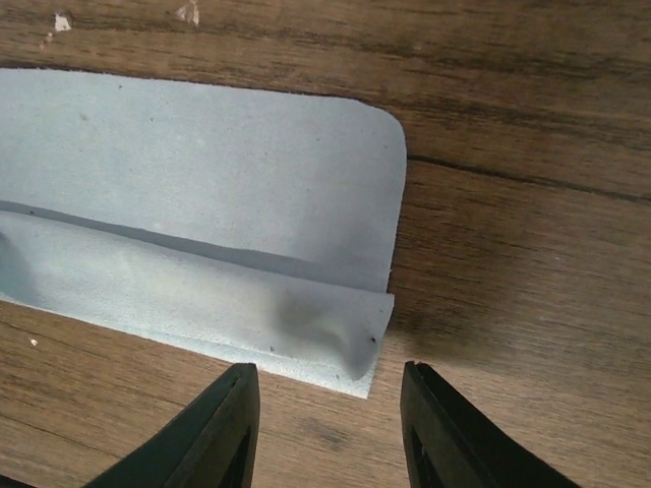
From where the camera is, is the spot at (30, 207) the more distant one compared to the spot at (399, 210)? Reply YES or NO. YES
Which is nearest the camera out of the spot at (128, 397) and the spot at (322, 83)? The spot at (322, 83) is closer to the camera.
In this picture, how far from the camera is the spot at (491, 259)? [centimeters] The spot at (491, 259) sits about 9.1 centimetres away.
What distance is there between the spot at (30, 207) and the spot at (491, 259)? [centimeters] My estimate is 12.9 centimetres.
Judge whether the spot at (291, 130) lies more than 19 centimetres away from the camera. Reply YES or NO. NO
